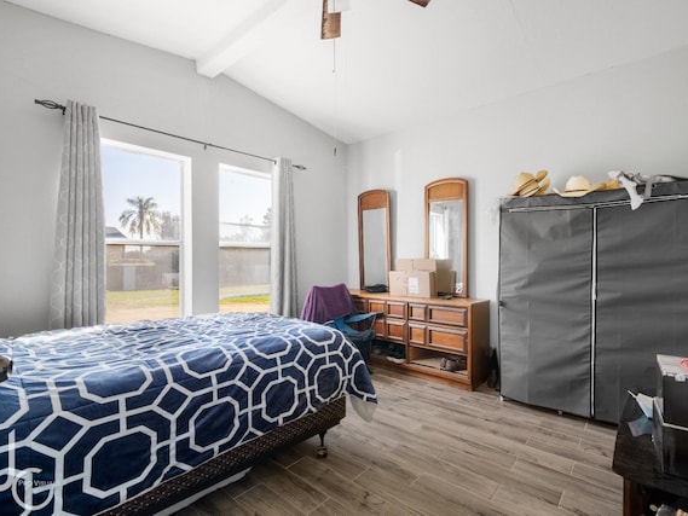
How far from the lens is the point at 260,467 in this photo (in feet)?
6.75

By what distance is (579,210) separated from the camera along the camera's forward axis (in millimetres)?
2472

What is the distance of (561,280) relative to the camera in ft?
8.43

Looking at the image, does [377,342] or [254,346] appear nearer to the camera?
[254,346]

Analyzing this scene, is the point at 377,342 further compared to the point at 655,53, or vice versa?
the point at 377,342

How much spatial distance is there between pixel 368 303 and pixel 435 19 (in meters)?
2.73

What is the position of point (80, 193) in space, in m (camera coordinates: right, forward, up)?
(-1.93, 2.62, 0.47)

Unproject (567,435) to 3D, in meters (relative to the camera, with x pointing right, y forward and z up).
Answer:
(1.58, 2.33, -1.25)

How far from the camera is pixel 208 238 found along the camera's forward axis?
3.47m

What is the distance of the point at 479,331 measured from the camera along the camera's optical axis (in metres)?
3.23

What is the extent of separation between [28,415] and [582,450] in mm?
2847

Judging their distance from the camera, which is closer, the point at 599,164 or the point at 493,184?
the point at 599,164

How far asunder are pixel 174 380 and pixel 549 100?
3.59 meters

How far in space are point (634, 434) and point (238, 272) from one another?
3501 mm

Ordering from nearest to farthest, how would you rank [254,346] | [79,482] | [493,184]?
1. [79,482]
2. [254,346]
3. [493,184]

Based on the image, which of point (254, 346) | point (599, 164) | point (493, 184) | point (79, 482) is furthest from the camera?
point (493, 184)

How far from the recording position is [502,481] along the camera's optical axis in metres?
1.86

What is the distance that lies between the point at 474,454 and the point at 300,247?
2841 millimetres

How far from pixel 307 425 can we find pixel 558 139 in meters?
3.12

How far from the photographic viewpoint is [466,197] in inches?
138

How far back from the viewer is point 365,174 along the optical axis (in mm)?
4506

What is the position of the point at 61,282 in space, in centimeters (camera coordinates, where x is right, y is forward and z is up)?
(-201, 255, -17)

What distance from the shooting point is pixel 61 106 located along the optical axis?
8.55 ft
